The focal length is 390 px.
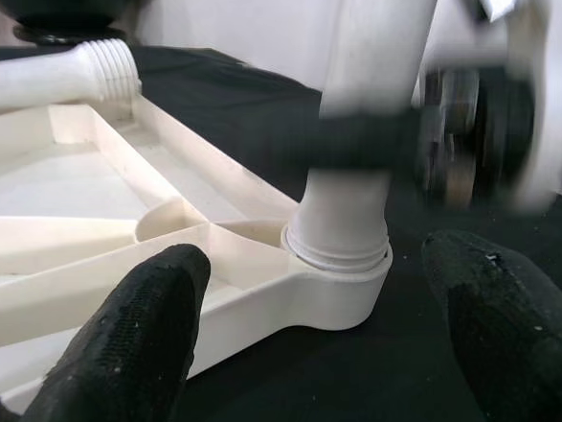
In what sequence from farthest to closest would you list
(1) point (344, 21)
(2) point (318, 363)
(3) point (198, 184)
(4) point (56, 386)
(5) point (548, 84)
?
(3) point (198, 184)
(2) point (318, 363)
(1) point (344, 21)
(5) point (548, 84)
(4) point (56, 386)

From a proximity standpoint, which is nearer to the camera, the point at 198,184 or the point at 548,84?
the point at 548,84

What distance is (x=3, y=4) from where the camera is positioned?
2.899 ft

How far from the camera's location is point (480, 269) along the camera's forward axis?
7.5 centimetres

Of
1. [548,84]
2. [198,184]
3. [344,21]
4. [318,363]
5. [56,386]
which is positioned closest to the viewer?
[56,386]

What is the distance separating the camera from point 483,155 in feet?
0.380

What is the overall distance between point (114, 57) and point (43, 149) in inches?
3.67

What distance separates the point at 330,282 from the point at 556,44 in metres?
0.115

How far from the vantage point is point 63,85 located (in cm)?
31.1

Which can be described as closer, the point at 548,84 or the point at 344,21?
the point at 548,84

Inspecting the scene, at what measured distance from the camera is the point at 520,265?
72 mm

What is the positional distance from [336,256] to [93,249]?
0.384ft

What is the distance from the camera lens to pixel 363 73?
13.4 cm

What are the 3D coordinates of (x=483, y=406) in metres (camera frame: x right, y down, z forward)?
(0.038, 0.036, 0.070)

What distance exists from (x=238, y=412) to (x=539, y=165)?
13.3cm

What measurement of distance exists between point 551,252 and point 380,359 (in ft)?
0.612

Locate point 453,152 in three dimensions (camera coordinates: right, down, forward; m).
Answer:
(0.055, -0.018, 0.121)

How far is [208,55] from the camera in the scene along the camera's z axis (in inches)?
29.86

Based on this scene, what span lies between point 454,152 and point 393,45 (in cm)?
4.1

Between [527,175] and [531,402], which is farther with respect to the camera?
[527,175]

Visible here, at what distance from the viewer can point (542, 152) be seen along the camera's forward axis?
0.103m

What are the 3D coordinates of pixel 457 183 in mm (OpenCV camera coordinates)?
(56, -9, 121)

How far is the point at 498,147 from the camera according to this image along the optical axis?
11.1 cm
